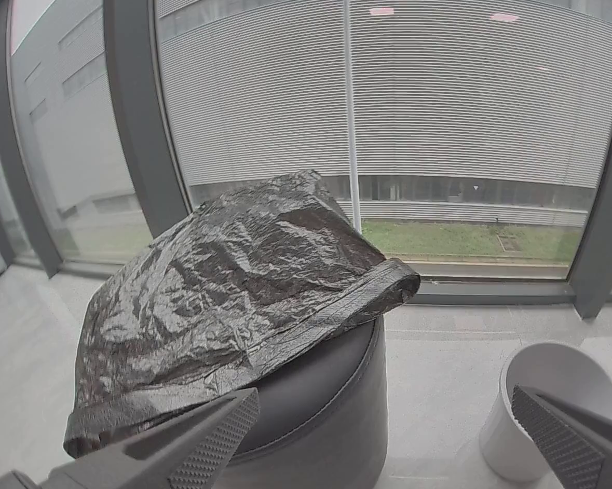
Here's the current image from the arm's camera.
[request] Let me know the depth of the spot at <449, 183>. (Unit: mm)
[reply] Its depth is about 688 millimetres.
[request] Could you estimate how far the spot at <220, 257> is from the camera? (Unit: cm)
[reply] Its depth is about 27.6 centimetres.
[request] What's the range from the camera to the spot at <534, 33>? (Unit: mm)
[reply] I'd estimate 409 millimetres.
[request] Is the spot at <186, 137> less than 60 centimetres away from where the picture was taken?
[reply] no
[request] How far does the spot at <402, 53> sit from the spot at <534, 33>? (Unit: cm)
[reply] Best guess: 35.5 centimetres.
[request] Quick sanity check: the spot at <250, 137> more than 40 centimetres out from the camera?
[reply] yes
